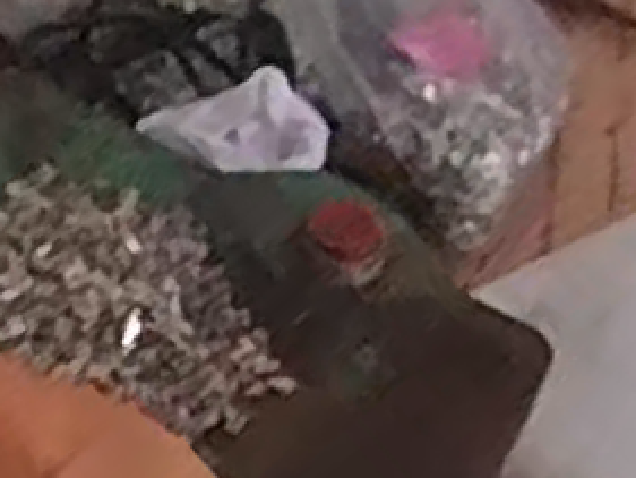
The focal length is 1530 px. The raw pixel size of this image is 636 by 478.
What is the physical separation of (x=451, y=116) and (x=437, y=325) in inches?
6.52

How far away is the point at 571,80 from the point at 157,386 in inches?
12.42

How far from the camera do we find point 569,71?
27.54 inches

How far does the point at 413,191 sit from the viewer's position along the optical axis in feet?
1.988

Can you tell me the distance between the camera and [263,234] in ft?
1.598

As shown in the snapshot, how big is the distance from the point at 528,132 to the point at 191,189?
0.178 m

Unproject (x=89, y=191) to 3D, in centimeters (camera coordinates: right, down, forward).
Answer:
(-7.5, -1.5, 50.0)

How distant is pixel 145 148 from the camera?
50.9 cm

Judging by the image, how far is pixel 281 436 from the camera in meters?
0.460

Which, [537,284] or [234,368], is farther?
[537,284]

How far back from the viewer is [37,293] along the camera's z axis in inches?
18.11

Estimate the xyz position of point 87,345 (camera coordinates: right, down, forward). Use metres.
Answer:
(-0.068, 0.032, 0.450)

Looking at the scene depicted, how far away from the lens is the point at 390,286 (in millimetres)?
476

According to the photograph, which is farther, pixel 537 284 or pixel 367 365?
pixel 537 284

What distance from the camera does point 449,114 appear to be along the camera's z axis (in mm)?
617

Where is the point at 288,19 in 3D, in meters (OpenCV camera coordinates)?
(-0.012, -0.090, 0.631)

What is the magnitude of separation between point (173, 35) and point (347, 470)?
23.5 centimetres

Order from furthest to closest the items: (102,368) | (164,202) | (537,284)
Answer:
(537,284), (164,202), (102,368)

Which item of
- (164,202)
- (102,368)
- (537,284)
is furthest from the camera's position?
(537,284)

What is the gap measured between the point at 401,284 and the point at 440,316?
0.015 metres

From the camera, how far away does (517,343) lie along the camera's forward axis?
1.543ft

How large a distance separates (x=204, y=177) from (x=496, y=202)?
6.01 inches

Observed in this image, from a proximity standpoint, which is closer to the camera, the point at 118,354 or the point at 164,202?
the point at 118,354
